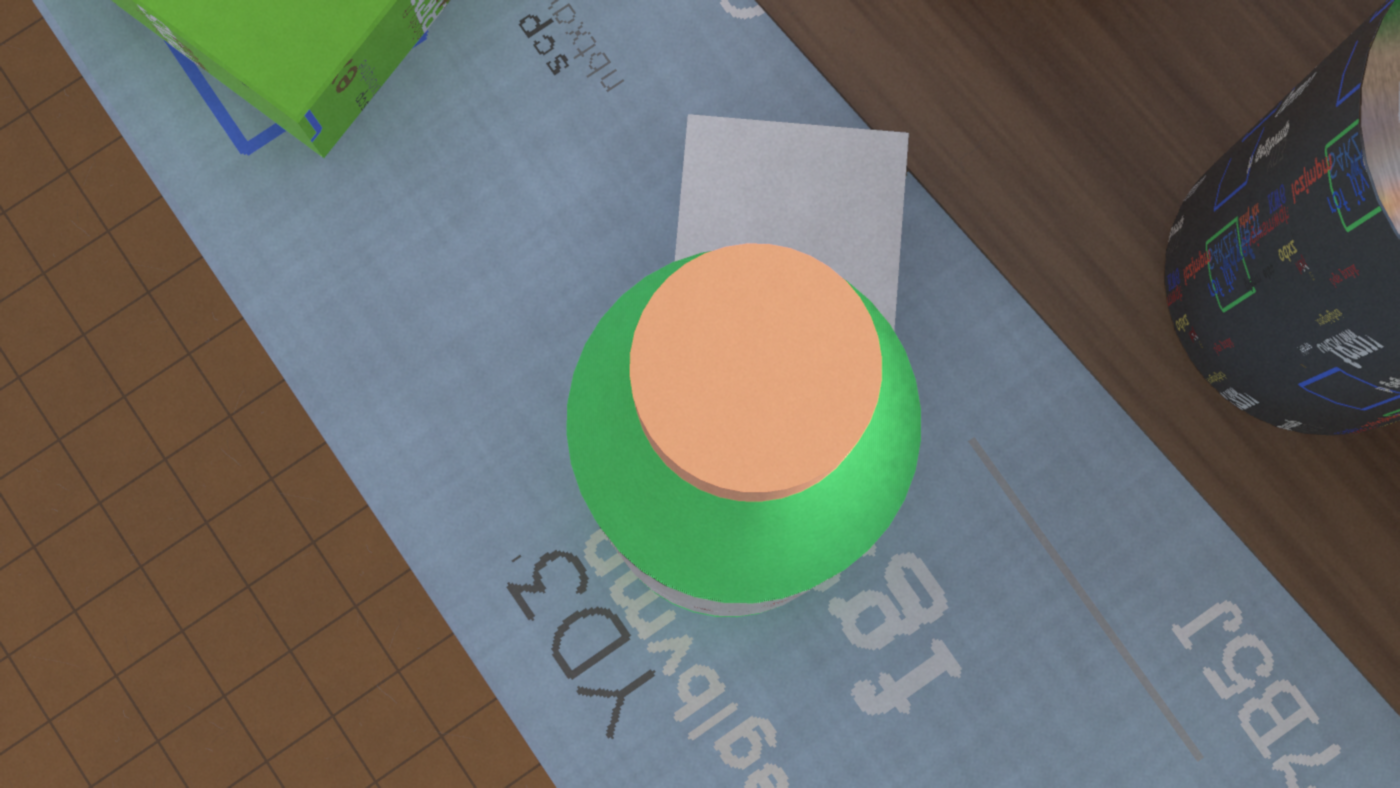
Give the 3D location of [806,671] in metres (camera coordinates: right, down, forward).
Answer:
(0.022, 0.058, 0.376)

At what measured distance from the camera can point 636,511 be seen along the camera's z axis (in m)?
0.251

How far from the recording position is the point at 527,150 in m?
0.392

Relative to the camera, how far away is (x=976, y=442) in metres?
0.383

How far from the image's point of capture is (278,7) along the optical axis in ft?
1.205

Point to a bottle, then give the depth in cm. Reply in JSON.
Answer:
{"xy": [743, 427], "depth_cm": 21.5}

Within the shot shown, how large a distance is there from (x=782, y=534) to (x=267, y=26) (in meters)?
0.183

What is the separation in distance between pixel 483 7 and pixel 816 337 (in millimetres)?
205

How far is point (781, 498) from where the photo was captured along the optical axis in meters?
0.235

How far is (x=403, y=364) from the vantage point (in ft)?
1.263

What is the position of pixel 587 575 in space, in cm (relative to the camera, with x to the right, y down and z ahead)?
(-2.3, 3.8, 37.9)

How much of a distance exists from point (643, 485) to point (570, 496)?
138 millimetres

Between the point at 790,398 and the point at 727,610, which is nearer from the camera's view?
the point at 790,398

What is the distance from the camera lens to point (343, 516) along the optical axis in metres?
1.181

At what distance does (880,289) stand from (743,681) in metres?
0.086

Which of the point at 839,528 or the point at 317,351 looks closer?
the point at 839,528

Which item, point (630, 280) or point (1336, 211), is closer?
point (1336, 211)

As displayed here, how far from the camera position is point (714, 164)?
1.202 feet
